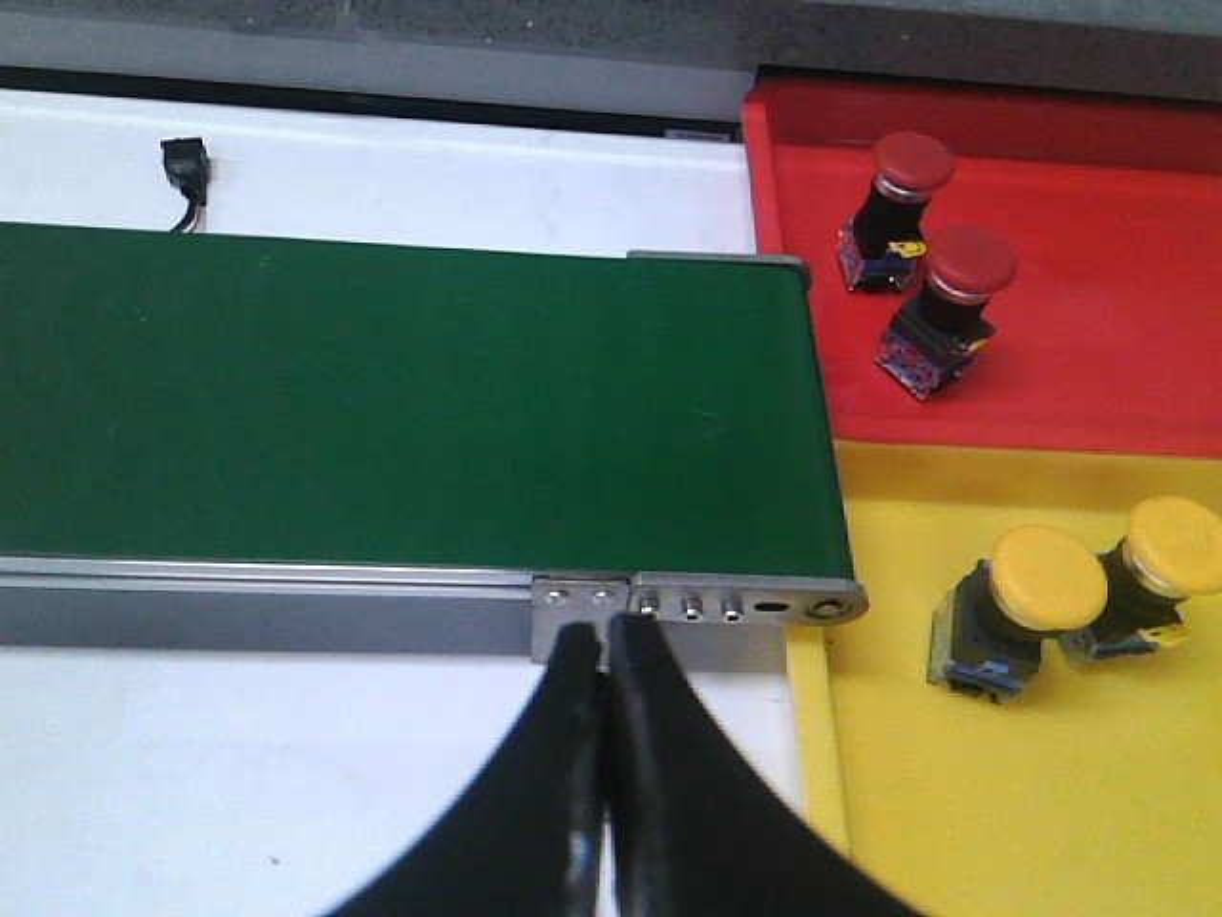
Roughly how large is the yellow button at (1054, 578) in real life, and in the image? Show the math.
Real size ≈ 3.6 cm
Edge pixels: (991, 578), (1104, 578)
Size in the image = 1104 - 991 = 113 px
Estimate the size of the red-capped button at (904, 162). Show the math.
Real size ≈ 3.5 cm
Edge pixels: (877, 162), (953, 162)
Size in the image = 953 - 877 = 76 px
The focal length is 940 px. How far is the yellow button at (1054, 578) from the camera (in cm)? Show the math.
Depth = focal length · real size / size in the image = 940 · 3.6 / 113 = 29.9 cm
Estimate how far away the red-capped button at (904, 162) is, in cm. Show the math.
Depth = focal length · real size / size in the image = 940 · 3.5 / 76 = 43.3 cm
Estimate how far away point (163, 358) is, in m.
0.35
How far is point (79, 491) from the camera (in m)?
0.32
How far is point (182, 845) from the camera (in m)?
0.32
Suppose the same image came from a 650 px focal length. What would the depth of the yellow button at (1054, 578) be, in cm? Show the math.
Depth = focal length · real size / size in the image = 650 · 3.6 / 113 = 20.7 cm
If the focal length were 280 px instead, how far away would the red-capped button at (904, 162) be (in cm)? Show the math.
Depth = focal length · real size / size in the image = 280 · 3.5 / 76 = 12.9 cm
